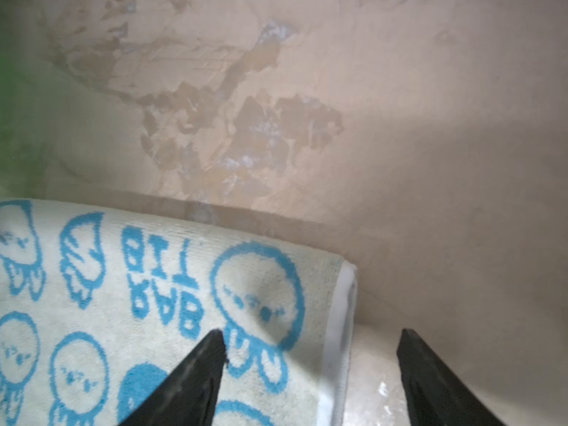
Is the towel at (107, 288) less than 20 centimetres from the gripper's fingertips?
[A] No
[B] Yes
B
